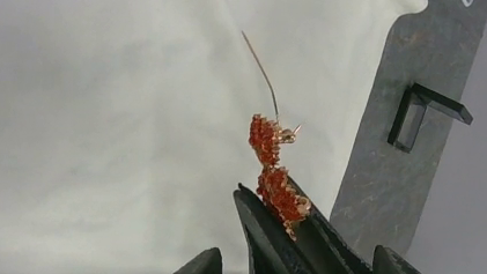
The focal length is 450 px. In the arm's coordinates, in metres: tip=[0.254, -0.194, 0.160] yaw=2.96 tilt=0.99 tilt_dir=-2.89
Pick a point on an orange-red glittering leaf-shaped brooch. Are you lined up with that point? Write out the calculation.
Orange-red glittering leaf-shaped brooch: pixel (288, 206)
Going straight down, the gripper lands at: (58, 154)
Error right in the image: about 0.014 m
Error up in the image: about 0.009 m, ignoring height (the point only appears below the landing spot because of the viewpoint)
Image right, in the arm's axes = (cos(yaw), sin(yaw)) = (cos(2.96), sin(2.96)) = (-0.984, 0.181)
Image up, in the arm's axes = (-sin(yaw), cos(yaw)) = (-0.181, -0.984)
Move = error right * image right + error up * image up = 0.014 * (-0.984, 0.181) + 0.009 * (-0.181, -0.984) = (-0.015, -0.006) m
New position = tip + move = (0.254, -0.194) + (-0.015, -0.006) = (0.239, -0.200) m
Distance to move = sqrt((-0.015)^2 + (-0.006)^2) = 0.016 m
Lined up (within 0.02 m)? 0.016 < 0.02, so yes
